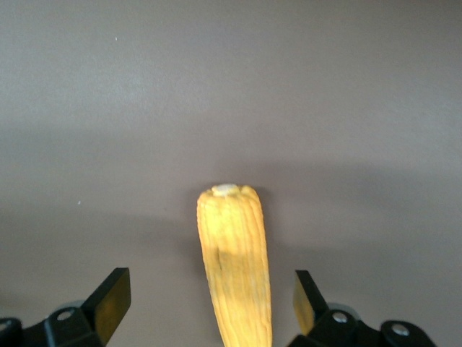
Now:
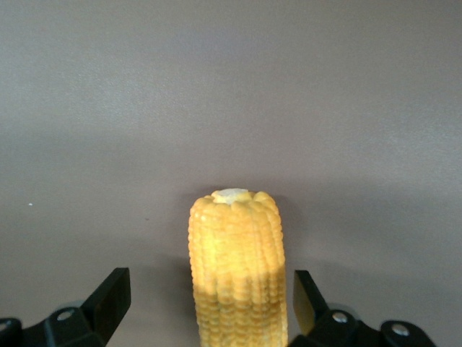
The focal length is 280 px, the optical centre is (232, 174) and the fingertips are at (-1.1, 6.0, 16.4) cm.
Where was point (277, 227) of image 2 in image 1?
[259, 214]
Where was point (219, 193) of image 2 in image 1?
[217, 188]
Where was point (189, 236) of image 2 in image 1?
[198, 224]
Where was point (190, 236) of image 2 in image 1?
[199, 223]
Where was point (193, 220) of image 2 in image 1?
[200, 210]
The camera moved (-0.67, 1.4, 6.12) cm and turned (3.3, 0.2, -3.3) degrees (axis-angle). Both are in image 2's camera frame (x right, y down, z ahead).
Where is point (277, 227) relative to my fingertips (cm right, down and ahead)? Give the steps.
Same point in image 1: (259, 214)
Lens distortion: small, but the shift is too small to rely on once the turn is undone
Depth by eye ≈ 14.7 cm
Right of the camera = (x - centre x) * depth / focal length = (277 - 232) * 14.7 / 280 = 2.4 cm
Down from the camera = (y - centre y) * depth / focal length = (227 - 174) * 14.7 / 280 = 2.8 cm
Offset = (right, down, depth) - fingertips = (2.4, 2.8, 14.7) - (-1.1, 6.0, 16.4) = (3.5, -3.2, -1.7) cm
Between the fingers? no
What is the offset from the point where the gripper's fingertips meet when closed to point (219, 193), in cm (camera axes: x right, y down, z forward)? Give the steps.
Same point in image 1: (217, 188)
Lens distortion: small, but the shift is too small to rely on once the turn is undone
Depth by eye ≈ 15.4 cm
Right of the camera = (x - centre x) * depth / focal length = (219 - 232) * 15.4 / 280 = -0.7 cm
Down from the camera = (y - centre y) * depth / focal length = (193 - 174) * 15.4 / 280 = 1.0 cm
Offset = (right, down, depth) - fingertips = (-0.7, 1.0, 15.4) - (-1.1, 6.0, 16.4) = (0.4, -5.0, -1.0) cm
Between the fingers? no
